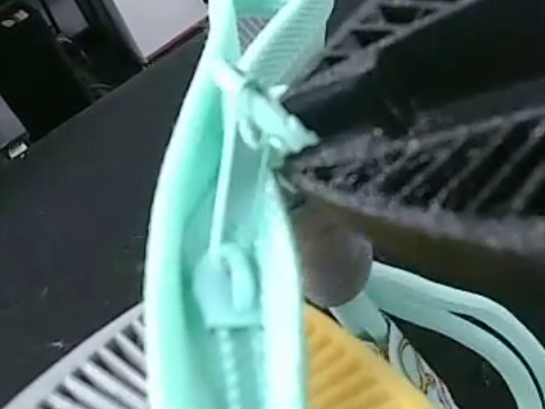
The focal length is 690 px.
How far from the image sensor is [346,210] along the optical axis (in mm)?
82

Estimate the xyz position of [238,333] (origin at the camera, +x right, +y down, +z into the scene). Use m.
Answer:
(-0.004, 0.016, 0.086)

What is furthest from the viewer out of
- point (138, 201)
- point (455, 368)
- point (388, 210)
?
point (138, 201)

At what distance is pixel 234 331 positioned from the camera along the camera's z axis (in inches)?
3.40

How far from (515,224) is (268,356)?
35 mm

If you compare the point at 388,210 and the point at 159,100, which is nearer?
the point at 388,210

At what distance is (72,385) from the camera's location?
9.2 centimetres

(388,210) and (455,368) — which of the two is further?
(455,368)

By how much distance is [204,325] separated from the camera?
86 mm

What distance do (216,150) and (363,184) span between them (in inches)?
1.08

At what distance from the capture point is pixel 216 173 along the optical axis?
97 millimetres

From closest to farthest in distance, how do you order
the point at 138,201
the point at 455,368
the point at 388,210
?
the point at 388,210
the point at 455,368
the point at 138,201

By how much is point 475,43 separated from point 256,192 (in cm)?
3.4

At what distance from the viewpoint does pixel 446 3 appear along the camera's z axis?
88 mm

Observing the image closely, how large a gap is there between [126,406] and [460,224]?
4.8 centimetres

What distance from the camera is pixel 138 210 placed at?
1.270 feet

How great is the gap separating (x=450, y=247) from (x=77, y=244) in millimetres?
341

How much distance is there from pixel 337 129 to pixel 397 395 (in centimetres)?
3.6

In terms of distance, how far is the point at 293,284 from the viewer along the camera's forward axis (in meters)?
0.088

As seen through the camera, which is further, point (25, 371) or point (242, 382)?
point (25, 371)

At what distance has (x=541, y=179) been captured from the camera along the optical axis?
65 mm

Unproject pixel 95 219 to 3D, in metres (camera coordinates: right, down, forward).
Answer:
(-0.101, 0.009, 0.394)

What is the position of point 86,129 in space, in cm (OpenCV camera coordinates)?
(-12.2, -4.9, 45.3)
